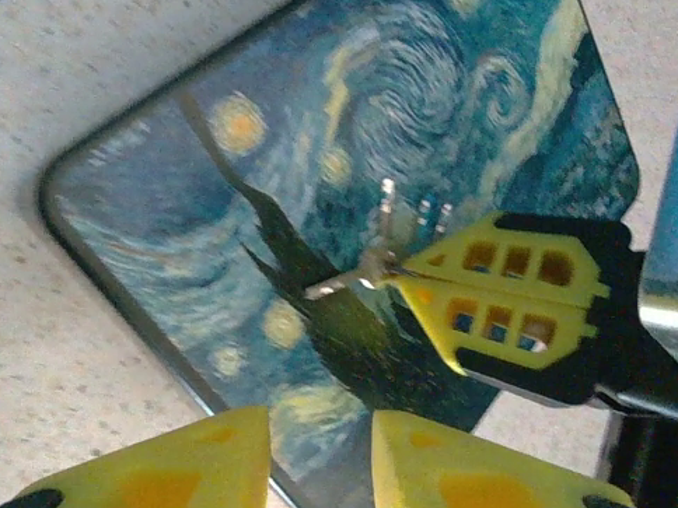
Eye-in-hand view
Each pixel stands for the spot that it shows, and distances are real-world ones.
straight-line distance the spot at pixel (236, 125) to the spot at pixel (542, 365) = 10.9 centimeters.
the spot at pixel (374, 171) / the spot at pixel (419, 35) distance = 5.4 centimeters.
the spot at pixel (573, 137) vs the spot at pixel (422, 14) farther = The spot at pixel (573, 137).
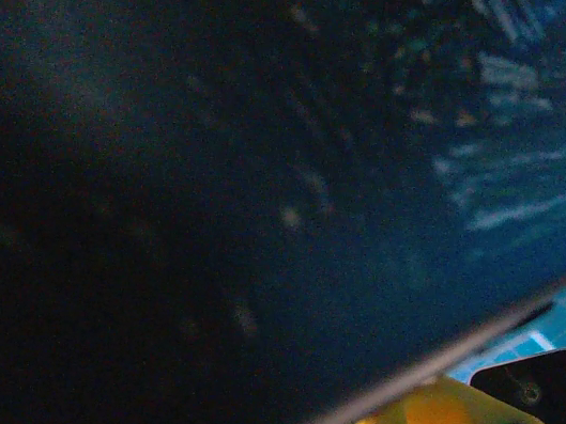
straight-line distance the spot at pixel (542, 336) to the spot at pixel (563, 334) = 2.8 centimeters.
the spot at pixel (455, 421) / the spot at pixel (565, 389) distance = 10.1 centimeters.
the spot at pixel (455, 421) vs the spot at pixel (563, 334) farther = The spot at pixel (563, 334).
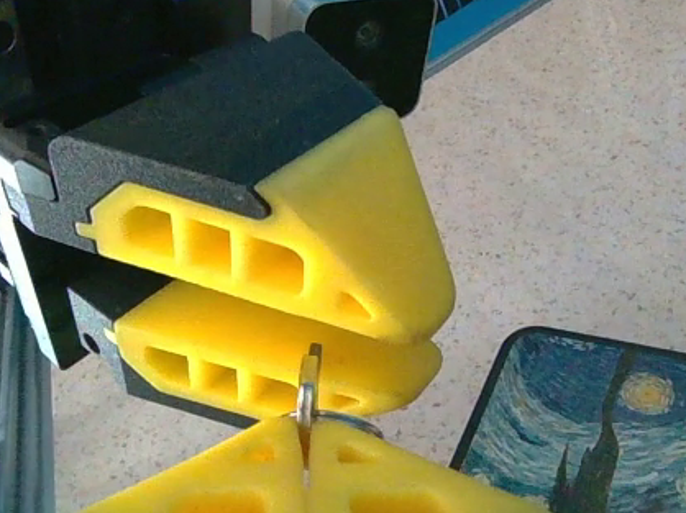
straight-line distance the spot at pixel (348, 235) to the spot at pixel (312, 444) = 3.4 centimeters.
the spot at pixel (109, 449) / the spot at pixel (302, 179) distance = 41.8 centimeters.
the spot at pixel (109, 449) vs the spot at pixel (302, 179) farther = The spot at pixel (109, 449).
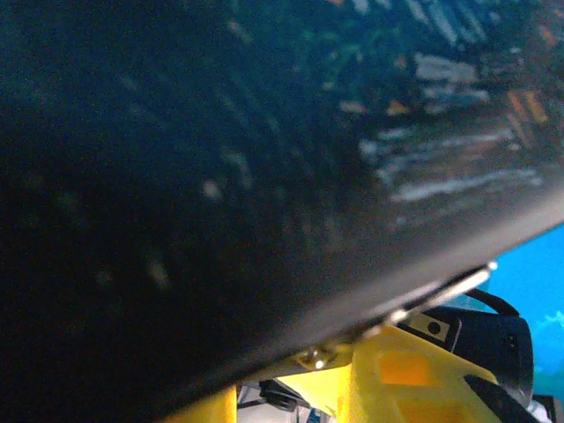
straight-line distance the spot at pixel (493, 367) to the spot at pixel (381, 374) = 19.4 centimeters.
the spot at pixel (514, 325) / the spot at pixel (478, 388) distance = 20.1 centimeters.
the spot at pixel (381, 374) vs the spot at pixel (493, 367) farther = The spot at pixel (493, 367).
